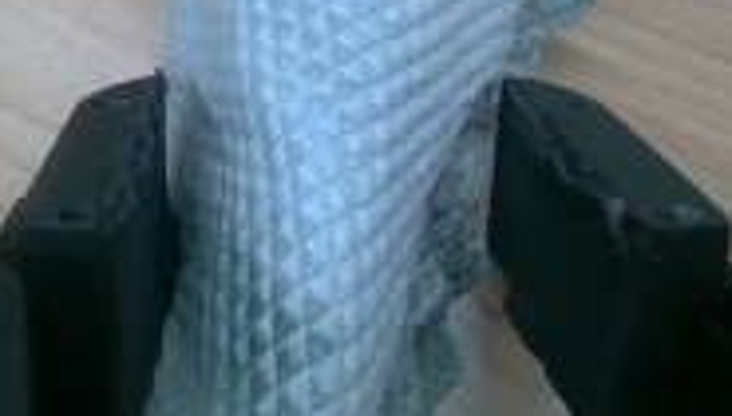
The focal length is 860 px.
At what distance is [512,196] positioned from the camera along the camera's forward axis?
89 millimetres

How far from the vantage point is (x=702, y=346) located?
7.2cm

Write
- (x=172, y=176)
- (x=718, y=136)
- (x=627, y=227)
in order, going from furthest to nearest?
(x=718, y=136) → (x=172, y=176) → (x=627, y=227)

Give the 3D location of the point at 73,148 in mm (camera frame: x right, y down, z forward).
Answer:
(-27, -5, 76)

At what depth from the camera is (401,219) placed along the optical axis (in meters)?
0.085

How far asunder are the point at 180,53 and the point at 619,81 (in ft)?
0.205

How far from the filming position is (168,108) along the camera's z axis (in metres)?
0.095

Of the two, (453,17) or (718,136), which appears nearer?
(453,17)

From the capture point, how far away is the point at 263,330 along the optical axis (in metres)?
0.078

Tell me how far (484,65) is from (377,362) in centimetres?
3.5

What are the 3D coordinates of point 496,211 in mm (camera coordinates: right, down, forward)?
(13, 0, 93)

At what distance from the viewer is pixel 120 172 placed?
2.87 inches

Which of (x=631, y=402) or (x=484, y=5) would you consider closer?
(x=631, y=402)

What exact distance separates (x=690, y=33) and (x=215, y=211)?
77mm

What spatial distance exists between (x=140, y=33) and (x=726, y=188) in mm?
84

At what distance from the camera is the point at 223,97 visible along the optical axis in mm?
87

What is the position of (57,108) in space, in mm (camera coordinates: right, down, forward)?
(-45, -14, 120)

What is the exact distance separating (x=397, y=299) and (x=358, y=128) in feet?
0.054

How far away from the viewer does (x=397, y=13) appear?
0.087 m

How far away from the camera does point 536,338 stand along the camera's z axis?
8.6 cm

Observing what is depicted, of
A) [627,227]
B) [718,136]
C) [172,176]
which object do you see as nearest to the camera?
[627,227]
